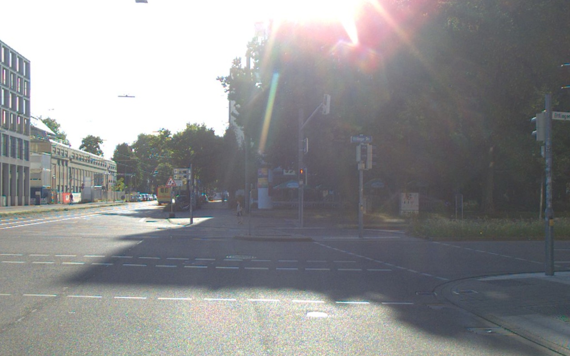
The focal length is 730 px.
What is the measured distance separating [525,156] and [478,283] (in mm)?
30751

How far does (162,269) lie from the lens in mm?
15538

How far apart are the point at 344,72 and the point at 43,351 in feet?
137

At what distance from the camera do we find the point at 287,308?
34.1ft

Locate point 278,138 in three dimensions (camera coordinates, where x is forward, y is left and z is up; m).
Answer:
(50.38, 0.44, 2.57)

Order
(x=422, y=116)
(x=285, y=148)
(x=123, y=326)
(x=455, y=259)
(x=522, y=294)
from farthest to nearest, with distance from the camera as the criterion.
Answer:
(x=285, y=148)
(x=422, y=116)
(x=455, y=259)
(x=522, y=294)
(x=123, y=326)

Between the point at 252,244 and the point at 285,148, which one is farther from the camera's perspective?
the point at 285,148

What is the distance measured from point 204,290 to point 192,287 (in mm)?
325

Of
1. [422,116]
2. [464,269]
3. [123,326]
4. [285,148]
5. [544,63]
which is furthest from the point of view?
[544,63]

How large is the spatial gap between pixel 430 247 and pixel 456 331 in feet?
43.2

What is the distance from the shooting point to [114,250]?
64.1 feet

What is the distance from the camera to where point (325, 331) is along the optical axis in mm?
8763

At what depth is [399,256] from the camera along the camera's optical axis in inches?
764

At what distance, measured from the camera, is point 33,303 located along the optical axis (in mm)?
10189

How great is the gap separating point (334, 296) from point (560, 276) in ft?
16.6

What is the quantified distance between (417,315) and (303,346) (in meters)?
2.91

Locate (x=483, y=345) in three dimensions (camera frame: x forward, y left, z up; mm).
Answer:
(8186, -2216, -1783)

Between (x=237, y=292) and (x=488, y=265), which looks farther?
(x=488, y=265)

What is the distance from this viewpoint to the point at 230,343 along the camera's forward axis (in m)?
7.86

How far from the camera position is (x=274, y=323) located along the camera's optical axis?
9218mm

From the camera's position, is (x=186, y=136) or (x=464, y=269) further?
(x=186, y=136)

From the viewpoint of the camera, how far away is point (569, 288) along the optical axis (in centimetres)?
1227

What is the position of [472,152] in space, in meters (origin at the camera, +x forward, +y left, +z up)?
(51.01, -12.94, 1.65)
